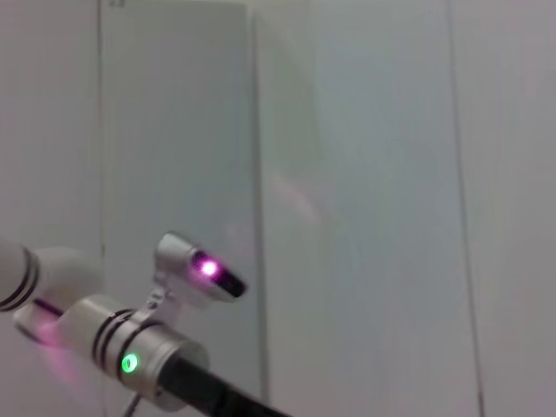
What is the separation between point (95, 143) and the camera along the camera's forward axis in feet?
4.266

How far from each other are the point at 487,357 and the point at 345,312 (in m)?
0.321

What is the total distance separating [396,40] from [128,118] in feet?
2.392

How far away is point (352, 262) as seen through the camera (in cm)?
89.1

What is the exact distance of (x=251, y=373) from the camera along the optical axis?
1.322 m

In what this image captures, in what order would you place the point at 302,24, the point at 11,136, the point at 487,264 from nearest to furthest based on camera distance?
the point at 487,264, the point at 302,24, the point at 11,136

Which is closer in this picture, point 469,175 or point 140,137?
point 469,175

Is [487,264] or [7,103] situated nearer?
[487,264]

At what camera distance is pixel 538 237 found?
0.549m

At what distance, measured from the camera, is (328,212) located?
965mm

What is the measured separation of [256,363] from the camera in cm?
132.4

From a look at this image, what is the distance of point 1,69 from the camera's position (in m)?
1.285

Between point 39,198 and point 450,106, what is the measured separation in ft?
3.057

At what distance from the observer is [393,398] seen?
79.0cm

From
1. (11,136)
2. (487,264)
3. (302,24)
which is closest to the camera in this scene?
(487,264)

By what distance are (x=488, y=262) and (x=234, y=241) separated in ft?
2.581

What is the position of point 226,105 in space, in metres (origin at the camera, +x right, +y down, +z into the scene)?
(-0.117, -0.232, 1.350)

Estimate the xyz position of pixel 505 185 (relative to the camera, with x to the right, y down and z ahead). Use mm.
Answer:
(223, -22, 588)

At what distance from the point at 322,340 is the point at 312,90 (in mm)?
428

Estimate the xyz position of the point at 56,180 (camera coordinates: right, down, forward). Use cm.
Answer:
(-47.3, -5.9, 128.5)

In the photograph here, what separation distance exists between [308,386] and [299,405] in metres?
0.069

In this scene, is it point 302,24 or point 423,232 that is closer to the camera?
point 423,232

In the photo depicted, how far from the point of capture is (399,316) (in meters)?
0.769
